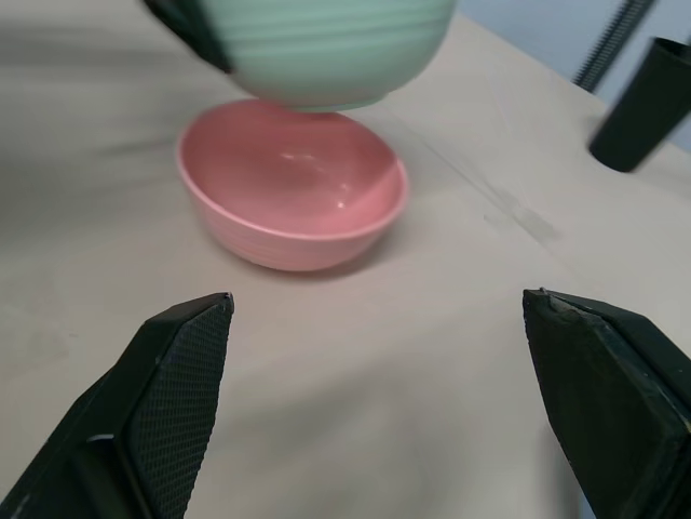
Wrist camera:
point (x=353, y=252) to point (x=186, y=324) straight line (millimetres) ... 170
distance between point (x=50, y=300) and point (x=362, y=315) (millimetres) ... 163
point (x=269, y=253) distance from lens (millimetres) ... 224
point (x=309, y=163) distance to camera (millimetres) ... 302
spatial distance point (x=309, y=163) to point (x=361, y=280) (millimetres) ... 96
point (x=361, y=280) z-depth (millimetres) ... 264
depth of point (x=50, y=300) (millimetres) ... 212
